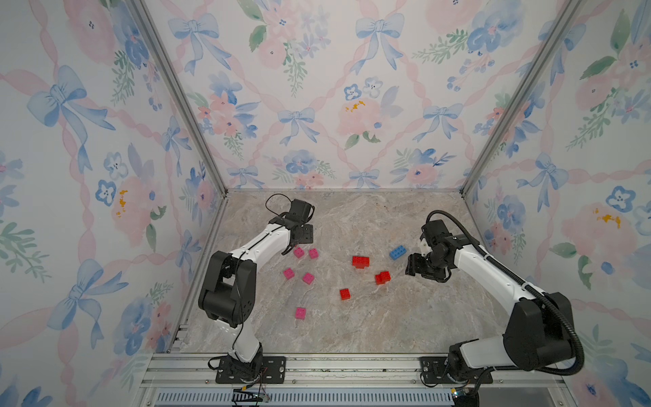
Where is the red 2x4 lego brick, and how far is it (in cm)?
(358, 262), 95.1 cm
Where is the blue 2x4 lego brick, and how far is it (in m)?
(397, 252), 0.993 m
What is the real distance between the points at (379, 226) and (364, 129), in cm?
41.0
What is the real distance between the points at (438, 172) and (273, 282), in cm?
88.8
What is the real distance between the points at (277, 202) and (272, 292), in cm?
44.3
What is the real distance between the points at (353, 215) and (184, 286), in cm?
72.9
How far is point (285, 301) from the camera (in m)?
0.89
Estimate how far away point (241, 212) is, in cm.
114.7
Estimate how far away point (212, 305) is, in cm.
49.5
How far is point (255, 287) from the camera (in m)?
0.52
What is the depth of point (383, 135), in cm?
104.3
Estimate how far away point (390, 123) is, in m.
1.00
